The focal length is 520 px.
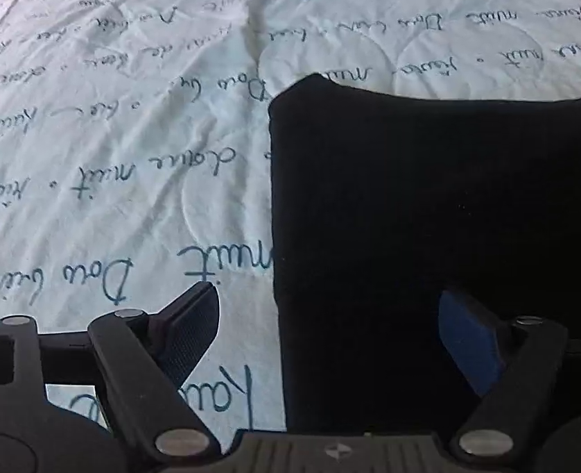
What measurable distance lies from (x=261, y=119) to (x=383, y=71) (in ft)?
0.28

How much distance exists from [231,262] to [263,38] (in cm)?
19.6

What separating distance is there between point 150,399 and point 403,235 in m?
0.14

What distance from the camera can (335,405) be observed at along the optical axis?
0.534 feet

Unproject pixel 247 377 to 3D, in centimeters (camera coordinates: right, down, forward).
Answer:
(-1.6, 5.1, 18.3)

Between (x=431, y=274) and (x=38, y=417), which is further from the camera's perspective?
(x=431, y=274)

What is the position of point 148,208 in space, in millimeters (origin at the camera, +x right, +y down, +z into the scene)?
(-69, -13, 245)

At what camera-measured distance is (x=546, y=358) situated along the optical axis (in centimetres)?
8.3

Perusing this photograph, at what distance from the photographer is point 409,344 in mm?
172

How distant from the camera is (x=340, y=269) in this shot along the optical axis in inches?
7.64

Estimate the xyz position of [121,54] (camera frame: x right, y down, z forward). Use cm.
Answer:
(-12.8, -13.1, 35.2)

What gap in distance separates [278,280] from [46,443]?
0.458ft

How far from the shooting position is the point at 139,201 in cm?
24.9

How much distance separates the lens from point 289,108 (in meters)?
0.26

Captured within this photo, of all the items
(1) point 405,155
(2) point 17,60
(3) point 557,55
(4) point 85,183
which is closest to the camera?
(1) point 405,155

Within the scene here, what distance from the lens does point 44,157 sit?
278 millimetres

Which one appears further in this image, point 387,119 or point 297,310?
point 387,119

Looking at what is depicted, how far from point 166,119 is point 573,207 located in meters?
0.22

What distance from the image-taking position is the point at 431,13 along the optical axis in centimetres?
35.2

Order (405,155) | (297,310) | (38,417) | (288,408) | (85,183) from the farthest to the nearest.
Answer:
(85,183) > (405,155) > (297,310) > (288,408) > (38,417)

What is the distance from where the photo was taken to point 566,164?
0.659 ft

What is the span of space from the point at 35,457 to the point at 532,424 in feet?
0.22
